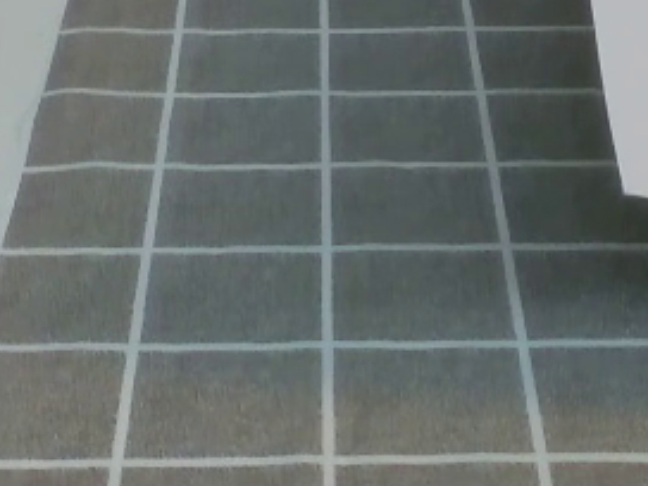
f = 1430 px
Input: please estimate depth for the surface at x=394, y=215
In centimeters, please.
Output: 40.4 centimetres.
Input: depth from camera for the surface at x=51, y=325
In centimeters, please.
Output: 36.9 centimetres.
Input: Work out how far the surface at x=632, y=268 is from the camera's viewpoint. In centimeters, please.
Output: 38.3 centimetres.
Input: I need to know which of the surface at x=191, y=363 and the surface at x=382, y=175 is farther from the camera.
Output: The surface at x=382, y=175.
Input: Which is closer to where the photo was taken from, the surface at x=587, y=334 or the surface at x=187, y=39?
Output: The surface at x=587, y=334.
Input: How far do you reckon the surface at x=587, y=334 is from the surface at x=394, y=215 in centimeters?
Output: 7.0 centimetres.
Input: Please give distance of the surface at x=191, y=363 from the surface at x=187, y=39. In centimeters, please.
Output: 16.3 centimetres.
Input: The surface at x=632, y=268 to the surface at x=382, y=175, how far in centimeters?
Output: 7.9 centimetres.
